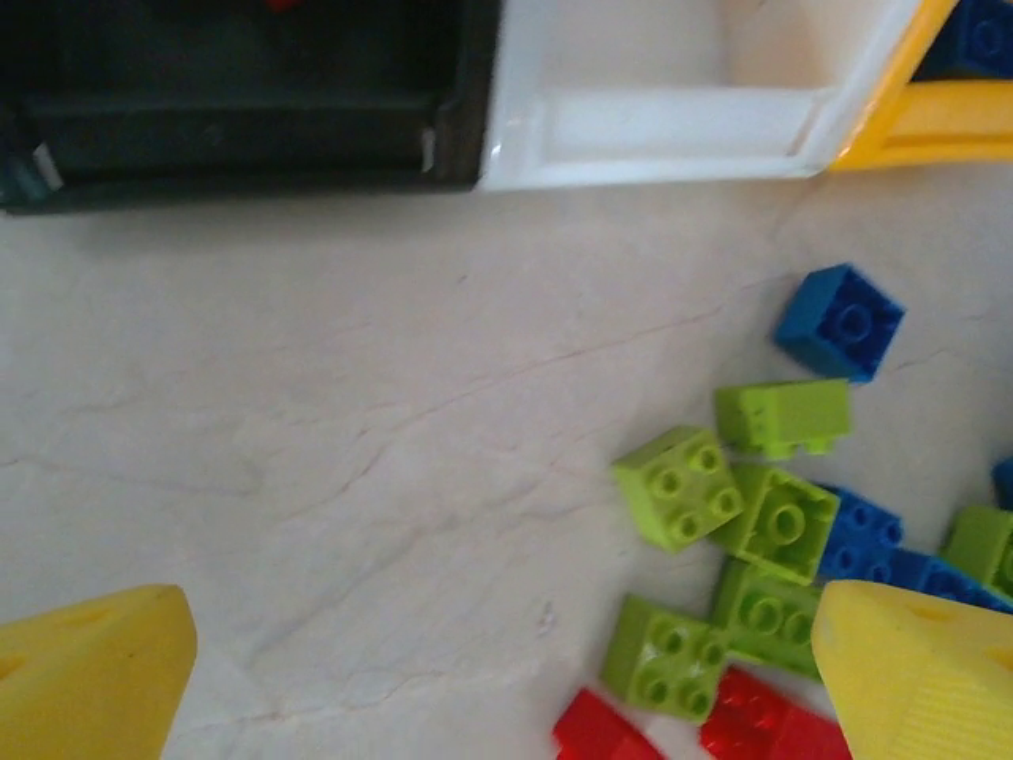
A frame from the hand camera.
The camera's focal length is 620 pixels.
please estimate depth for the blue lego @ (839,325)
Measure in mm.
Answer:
The camera is 221 millimetres from the blue lego @ (839,325).
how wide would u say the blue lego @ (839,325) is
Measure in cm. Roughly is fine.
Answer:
4 centimetres or so.
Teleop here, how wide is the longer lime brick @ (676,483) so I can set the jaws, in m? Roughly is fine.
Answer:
Around 0.04 metres, I'd say.
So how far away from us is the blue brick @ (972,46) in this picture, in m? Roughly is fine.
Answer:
It's 0.24 metres away.
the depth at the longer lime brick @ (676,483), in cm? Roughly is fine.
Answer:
It's roughly 20 centimetres from the lens.
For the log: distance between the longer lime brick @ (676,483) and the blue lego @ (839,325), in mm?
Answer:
Just about 86 millimetres.
